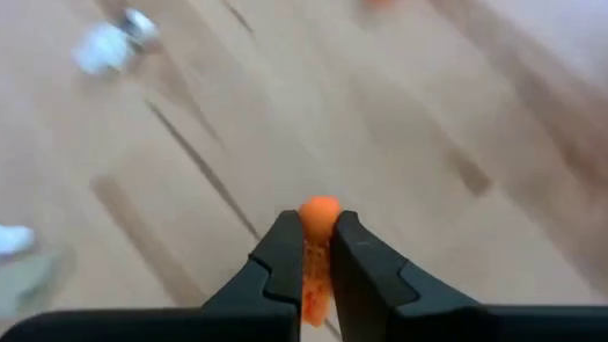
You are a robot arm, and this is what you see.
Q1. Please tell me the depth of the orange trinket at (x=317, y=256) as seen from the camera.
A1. 10 cm

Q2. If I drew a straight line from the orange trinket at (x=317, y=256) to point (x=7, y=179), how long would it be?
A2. 16 cm

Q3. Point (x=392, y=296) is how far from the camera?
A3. 6 cm

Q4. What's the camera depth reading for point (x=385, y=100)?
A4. 16 cm

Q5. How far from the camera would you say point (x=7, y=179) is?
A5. 17 cm

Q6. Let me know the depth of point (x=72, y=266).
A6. 16 cm

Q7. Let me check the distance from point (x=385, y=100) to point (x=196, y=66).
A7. 8 cm

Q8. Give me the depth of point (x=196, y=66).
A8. 16 cm

